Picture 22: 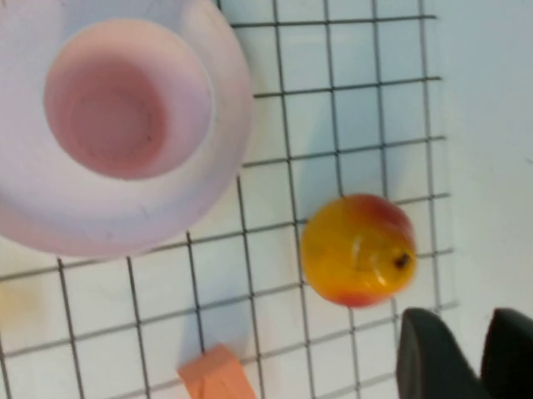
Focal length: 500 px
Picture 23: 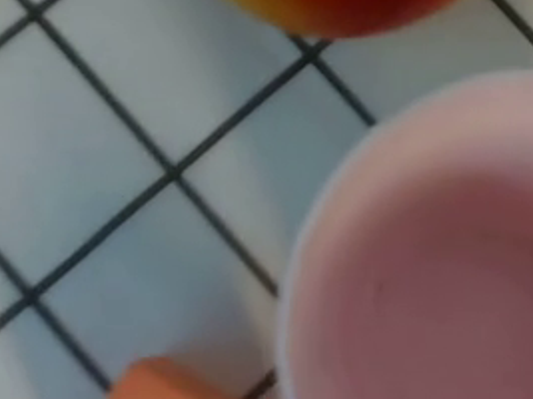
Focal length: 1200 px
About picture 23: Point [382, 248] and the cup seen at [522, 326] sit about 40 millimetres from each other.
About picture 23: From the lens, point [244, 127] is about 309 millimetres away.
